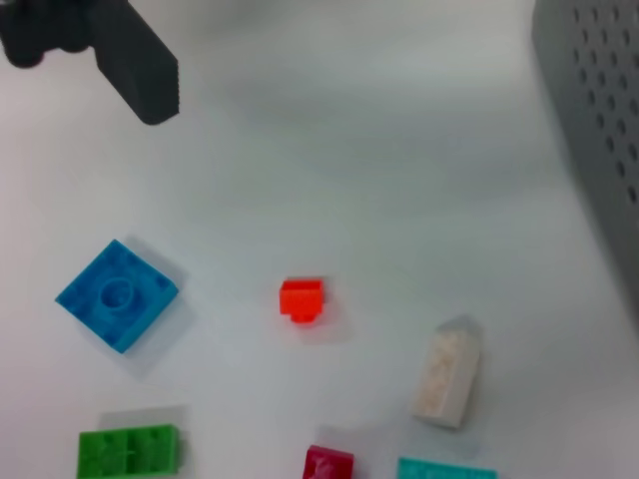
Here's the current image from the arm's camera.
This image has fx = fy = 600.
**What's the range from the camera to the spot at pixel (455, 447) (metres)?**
0.207

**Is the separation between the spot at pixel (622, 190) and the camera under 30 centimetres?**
Yes

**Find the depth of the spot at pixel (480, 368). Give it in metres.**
0.217

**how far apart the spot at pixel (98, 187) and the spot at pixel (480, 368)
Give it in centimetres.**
17.3

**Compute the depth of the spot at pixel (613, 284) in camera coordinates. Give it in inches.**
9.0

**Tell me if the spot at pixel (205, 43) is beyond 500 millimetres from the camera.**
No

